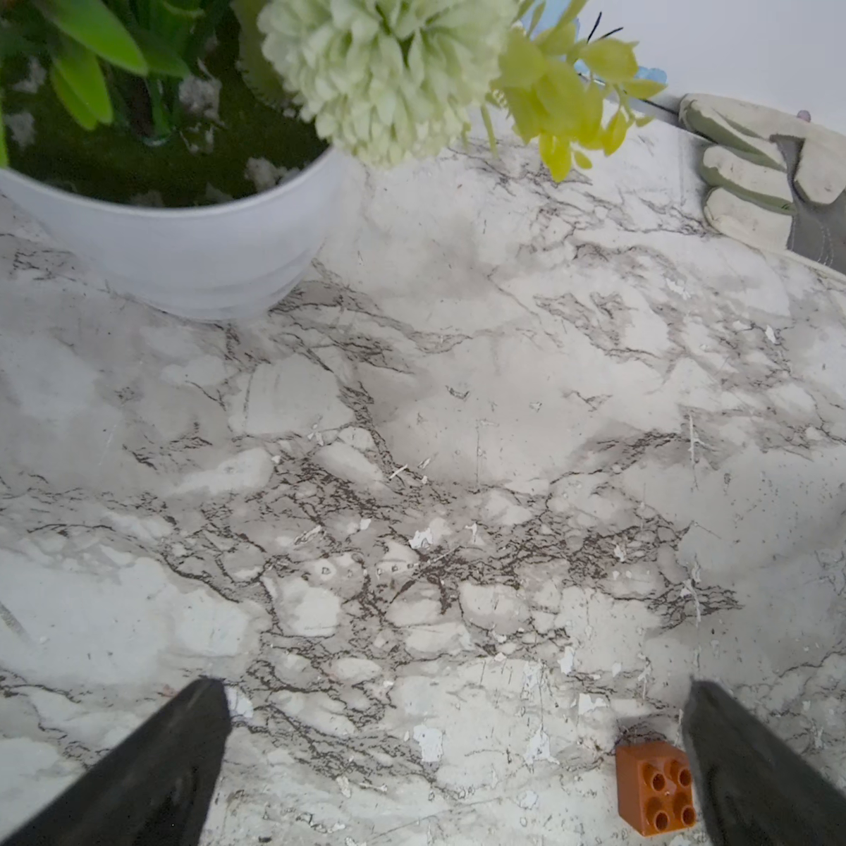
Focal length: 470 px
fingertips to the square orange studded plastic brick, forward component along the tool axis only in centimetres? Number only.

7.2

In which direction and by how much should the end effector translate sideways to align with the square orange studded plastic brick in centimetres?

10.3 right

